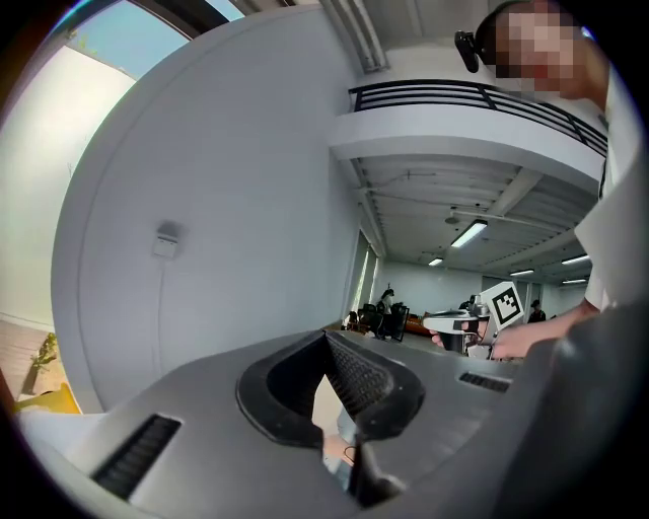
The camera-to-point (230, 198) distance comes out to 0.58 meters.
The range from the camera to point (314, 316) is 1.35 meters.
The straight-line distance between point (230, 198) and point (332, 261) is 1.13 meters.
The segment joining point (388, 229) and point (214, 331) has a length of 3.53 meters.
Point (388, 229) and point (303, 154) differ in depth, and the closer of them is point (303, 154).
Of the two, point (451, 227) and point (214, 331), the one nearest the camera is point (214, 331).
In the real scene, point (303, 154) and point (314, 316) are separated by 1.33 meters, point to point.
